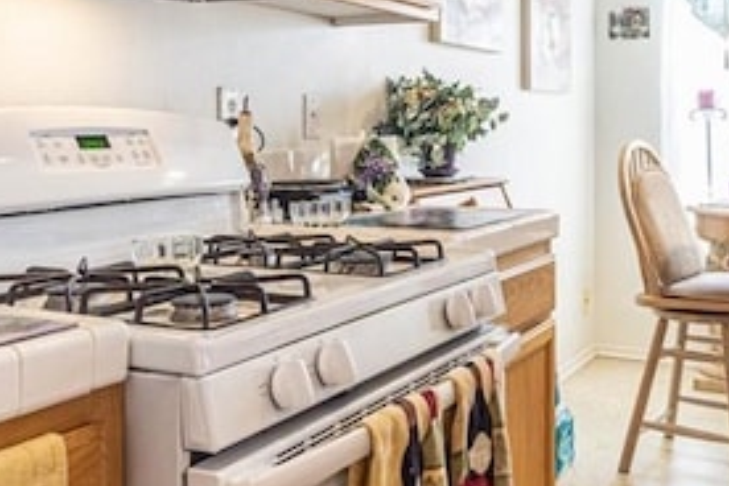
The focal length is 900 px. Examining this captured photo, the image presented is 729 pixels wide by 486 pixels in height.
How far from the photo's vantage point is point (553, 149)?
3958 millimetres

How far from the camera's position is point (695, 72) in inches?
161

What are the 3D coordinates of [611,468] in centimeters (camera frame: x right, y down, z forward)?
(83, 75, 305)

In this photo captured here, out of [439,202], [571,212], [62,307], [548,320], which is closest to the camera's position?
[62,307]

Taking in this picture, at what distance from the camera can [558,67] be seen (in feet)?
12.8

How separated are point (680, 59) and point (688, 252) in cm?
146

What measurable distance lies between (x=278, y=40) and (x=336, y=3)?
0.23 metres

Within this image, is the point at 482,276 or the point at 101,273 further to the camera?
the point at 482,276

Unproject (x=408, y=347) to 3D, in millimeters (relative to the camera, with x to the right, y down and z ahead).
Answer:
(70, 151, 1375)

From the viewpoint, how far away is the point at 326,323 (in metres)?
1.20

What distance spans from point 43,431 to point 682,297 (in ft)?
7.51

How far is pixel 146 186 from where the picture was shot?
5.58 ft

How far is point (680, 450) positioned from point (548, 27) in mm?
1799

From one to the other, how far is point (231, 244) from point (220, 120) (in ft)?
1.46

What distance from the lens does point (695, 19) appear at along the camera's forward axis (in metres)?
4.05

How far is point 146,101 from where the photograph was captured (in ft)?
6.07

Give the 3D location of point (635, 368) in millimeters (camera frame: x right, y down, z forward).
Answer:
(1290, 591, 4253)

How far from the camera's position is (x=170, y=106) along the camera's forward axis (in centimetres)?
191

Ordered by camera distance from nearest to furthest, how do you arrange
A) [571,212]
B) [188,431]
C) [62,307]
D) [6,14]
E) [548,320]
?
[188,431]
[62,307]
[6,14]
[548,320]
[571,212]

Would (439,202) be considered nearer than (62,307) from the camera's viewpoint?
No

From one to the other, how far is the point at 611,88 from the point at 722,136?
0.60 meters

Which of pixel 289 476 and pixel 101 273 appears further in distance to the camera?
pixel 101 273

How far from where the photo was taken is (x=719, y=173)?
13.4 ft
